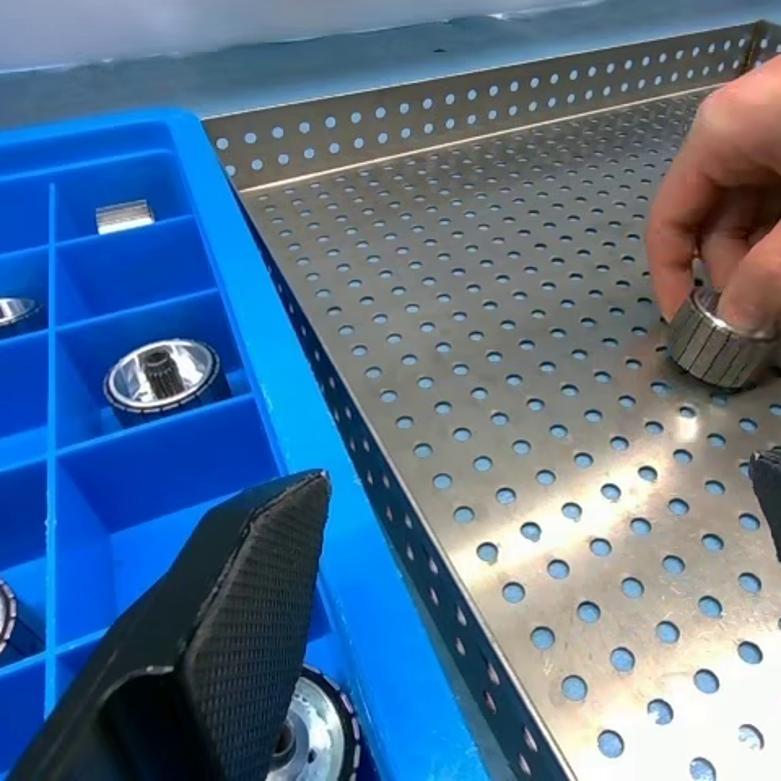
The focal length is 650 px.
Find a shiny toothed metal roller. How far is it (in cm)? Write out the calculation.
Location: (726, 357)
Opposite edges: (675, 314), (761, 369)
Size in the image = √((761 − 675)² + (369 − 314)²) = 102 px
True size ≈ 3.7 cm
Depth = focal length × true size ÷ size in the image = 650 × 3.7 ÷ 102 = 23.6 cm
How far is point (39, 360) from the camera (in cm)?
20.2
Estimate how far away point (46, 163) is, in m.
0.26
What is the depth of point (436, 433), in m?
0.22
